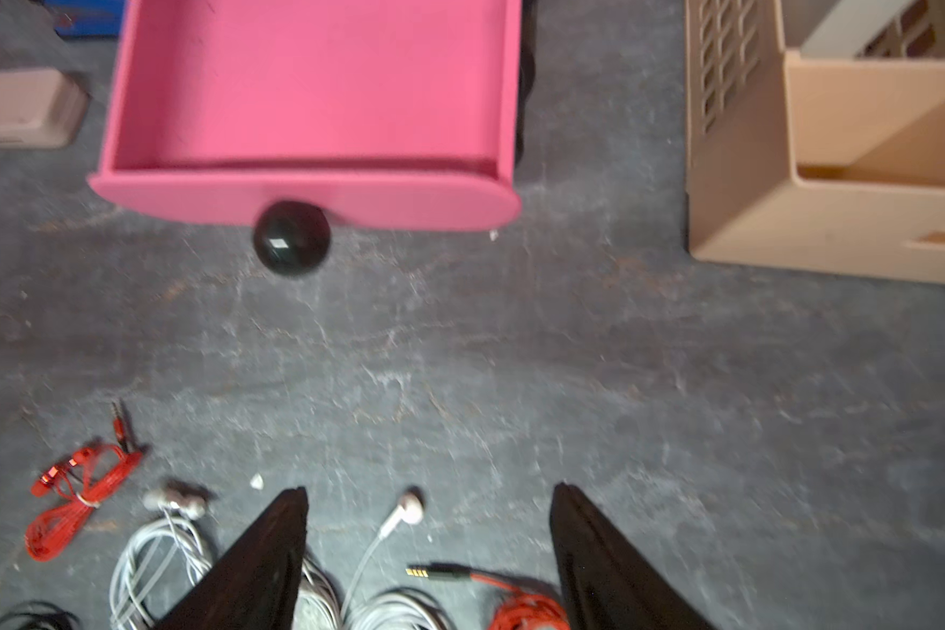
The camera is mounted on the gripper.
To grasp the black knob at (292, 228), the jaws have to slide left.
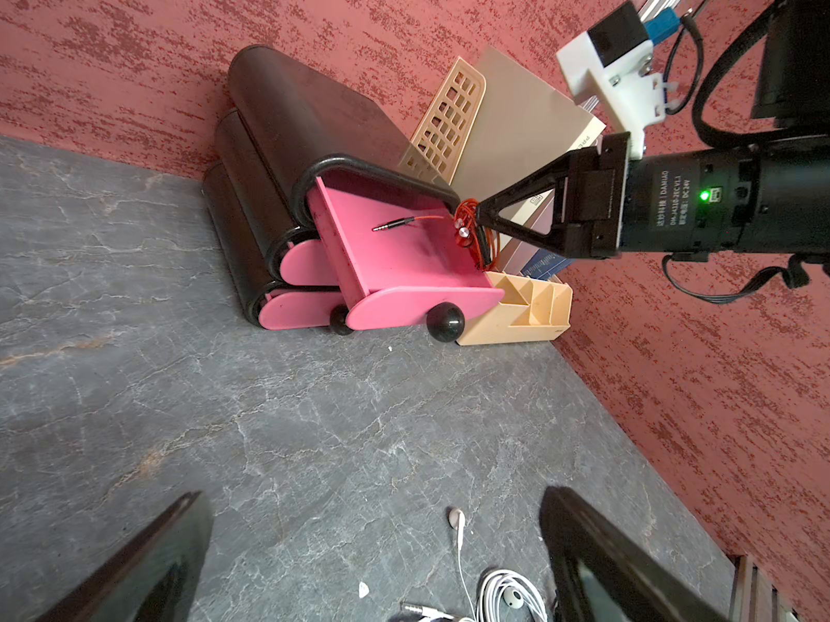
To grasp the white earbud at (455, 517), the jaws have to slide right.
